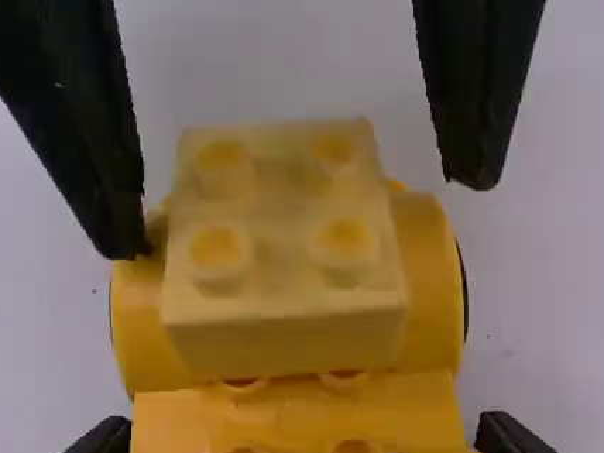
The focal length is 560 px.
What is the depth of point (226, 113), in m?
0.147
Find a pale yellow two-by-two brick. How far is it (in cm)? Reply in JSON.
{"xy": [285, 213], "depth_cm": 8.1}
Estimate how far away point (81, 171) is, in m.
0.072
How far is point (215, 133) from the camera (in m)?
0.089
